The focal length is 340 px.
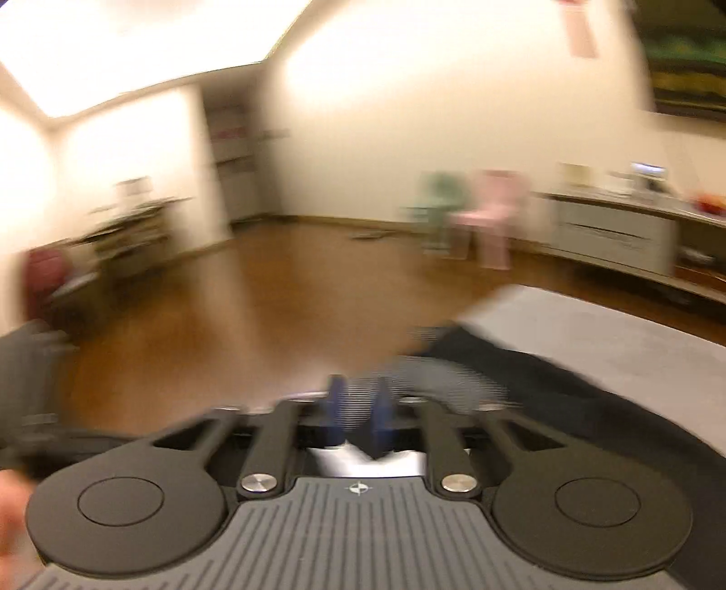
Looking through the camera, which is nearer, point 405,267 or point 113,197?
point 405,267

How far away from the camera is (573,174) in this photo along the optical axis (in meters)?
1.442

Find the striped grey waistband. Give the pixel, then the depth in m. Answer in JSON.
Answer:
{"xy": [436, 377], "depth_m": 0.353}

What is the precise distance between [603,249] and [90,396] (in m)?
2.559

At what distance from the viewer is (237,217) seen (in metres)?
4.236

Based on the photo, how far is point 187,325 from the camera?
1.837 metres

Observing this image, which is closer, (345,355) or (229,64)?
(345,355)

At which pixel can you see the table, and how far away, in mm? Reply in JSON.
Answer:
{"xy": [613, 327], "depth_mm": 348}

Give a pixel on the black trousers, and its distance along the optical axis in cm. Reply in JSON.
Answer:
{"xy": [522, 377], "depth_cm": 32.0}

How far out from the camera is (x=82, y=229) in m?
2.562

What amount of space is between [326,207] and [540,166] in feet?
8.306

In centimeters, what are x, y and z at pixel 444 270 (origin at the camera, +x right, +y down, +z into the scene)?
(43.3, -18.4, 177.1)

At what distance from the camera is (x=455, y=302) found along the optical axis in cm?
143.7

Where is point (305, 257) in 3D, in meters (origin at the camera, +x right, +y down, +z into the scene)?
(-0.434, -0.355, 2.518)

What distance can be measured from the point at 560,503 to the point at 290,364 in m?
1.284

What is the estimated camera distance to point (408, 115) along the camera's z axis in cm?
220.2

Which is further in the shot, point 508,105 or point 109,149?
point 109,149

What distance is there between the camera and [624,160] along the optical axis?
1.165m

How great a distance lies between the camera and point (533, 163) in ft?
5.326

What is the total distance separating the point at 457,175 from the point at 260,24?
8.230 ft
